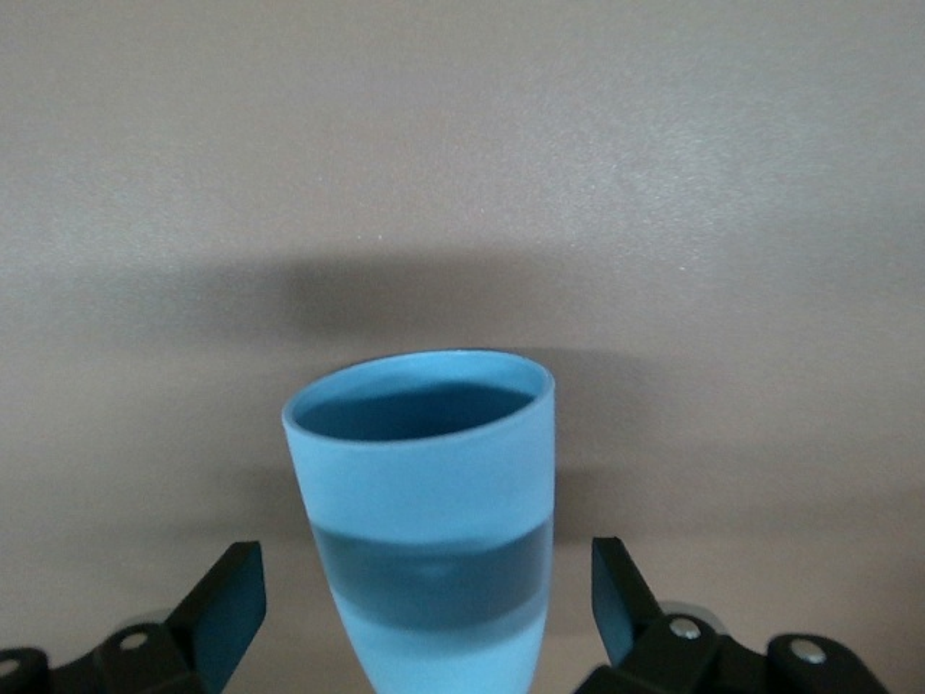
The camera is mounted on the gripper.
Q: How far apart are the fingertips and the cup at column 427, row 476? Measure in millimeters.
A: ~44 mm
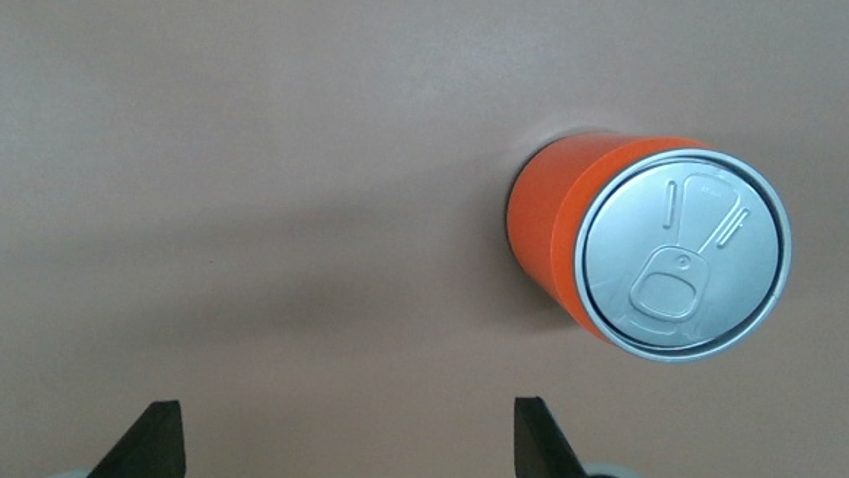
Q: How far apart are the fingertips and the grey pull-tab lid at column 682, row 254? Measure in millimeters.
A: ~348 mm
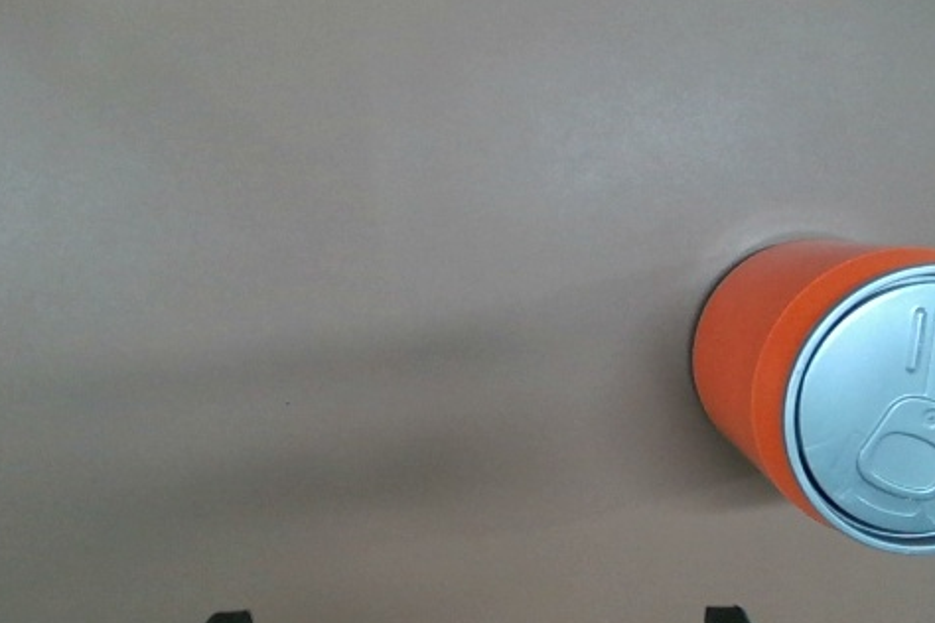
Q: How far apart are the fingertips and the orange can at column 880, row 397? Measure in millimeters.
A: ~327 mm
